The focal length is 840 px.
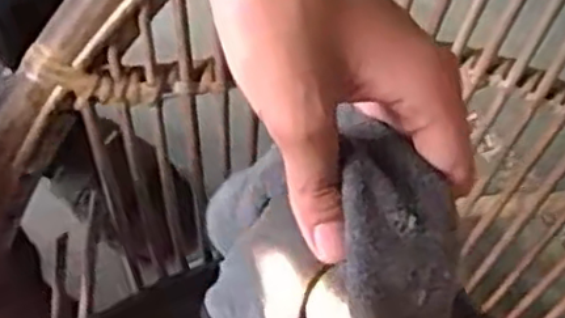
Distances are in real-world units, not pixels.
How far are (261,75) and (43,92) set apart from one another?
25.1cm

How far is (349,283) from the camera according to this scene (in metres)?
0.31

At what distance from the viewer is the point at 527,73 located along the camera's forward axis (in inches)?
19.60

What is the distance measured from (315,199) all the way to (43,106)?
0.803 feet

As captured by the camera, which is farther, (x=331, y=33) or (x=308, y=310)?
(x=308, y=310)

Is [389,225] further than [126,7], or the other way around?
[126,7]

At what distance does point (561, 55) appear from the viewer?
1.572 feet

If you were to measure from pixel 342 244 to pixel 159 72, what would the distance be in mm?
235

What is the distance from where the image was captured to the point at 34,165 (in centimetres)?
50.9

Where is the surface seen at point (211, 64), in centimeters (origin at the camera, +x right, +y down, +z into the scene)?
(-4.2, -5.6, 50.2)

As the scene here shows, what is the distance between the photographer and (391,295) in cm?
31.6

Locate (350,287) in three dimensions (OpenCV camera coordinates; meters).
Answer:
(0.026, 0.048, 0.311)

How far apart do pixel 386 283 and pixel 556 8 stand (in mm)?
223

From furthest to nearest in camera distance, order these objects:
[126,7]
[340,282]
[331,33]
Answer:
[126,7]
[340,282]
[331,33]

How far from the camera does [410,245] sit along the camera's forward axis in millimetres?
305

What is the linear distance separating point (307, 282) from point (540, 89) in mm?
240

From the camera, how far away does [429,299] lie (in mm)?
325

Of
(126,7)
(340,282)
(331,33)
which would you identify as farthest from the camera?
(126,7)

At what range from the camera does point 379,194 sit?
29.8cm

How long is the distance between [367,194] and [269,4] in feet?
0.25

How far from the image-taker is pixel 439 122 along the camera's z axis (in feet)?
0.97

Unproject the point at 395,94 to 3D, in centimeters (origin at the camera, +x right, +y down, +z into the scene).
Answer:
(3.9, -2.2, 29.2)
